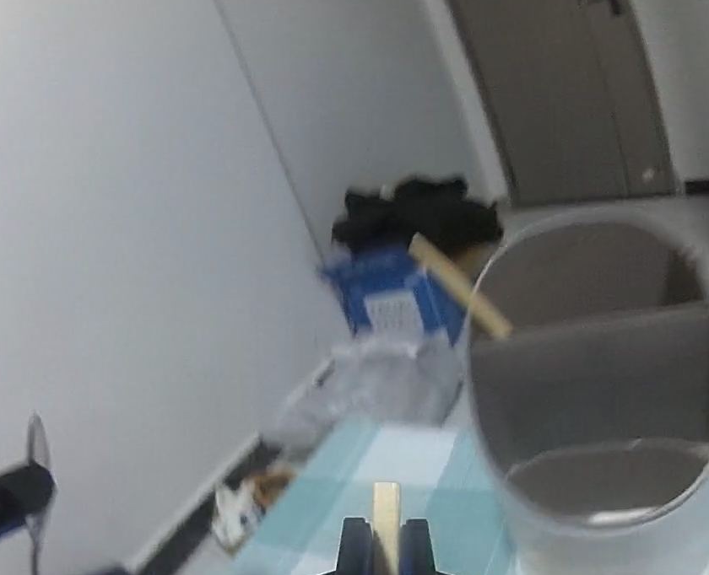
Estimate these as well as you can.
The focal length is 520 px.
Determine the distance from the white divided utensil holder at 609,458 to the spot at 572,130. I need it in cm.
243.6 cm
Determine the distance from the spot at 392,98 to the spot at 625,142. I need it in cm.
111.7 cm
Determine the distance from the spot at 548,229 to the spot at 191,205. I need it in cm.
104.0 cm
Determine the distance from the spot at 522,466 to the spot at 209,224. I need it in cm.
109.6 cm
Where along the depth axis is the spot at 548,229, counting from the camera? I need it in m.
0.227 m
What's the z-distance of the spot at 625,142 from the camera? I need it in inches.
84.5 in
